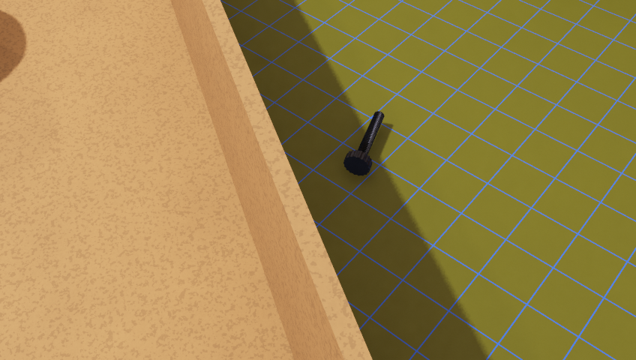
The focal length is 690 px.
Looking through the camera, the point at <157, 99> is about 26.2 centimetres away.
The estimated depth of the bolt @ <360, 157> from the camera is 23.4 centimetres.
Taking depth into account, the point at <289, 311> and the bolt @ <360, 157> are 7.5 centimetres apart.
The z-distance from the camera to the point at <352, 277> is 21.4 centimetres.
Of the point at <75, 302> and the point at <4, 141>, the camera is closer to the point at <75, 302>.
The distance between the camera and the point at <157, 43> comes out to 28.4 centimetres.
